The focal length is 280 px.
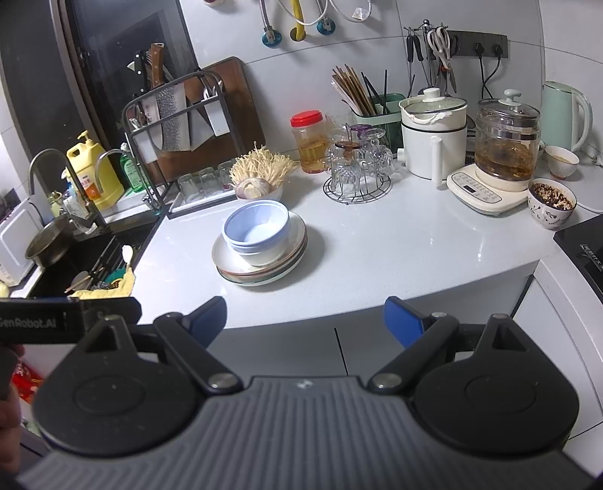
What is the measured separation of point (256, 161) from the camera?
2.224ft

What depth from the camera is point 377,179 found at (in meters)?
0.650

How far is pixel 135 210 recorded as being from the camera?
94.5 centimetres

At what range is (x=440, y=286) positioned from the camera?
40.3 cm

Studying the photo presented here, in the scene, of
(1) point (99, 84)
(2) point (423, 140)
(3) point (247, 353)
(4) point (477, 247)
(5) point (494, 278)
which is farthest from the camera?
(1) point (99, 84)

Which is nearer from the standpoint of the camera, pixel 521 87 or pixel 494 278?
pixel 494 278

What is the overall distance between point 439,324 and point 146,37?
114.0cm

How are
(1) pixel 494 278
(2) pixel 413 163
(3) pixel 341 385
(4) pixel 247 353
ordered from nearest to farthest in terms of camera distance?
1. (3) pixel 341 385
2. (1) pixel 494 278
3. (4) pixel 247 353
4. (2) pixel 413 163

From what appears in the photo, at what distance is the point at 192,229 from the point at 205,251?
0.130m

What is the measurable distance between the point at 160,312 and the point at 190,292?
79 millimetres

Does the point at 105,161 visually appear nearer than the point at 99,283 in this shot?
No

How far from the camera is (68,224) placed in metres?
0.863

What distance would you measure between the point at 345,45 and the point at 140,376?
867mm

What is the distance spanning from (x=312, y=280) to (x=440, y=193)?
0.369 metres

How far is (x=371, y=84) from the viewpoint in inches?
27.71

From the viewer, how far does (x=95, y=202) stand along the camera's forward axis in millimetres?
908

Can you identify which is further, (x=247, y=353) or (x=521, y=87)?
(x=521, y=87)

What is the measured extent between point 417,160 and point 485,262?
32.9cm

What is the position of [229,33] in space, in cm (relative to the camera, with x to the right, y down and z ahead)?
(-22.2, -58.0, 63.6)

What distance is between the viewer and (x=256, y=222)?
539mm

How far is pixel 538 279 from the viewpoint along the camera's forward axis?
1.258 ft

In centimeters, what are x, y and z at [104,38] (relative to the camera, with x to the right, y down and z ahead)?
(-78.6, -75.8, 66.4)

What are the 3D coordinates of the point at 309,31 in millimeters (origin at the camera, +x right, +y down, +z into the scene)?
(11, -578, 648)
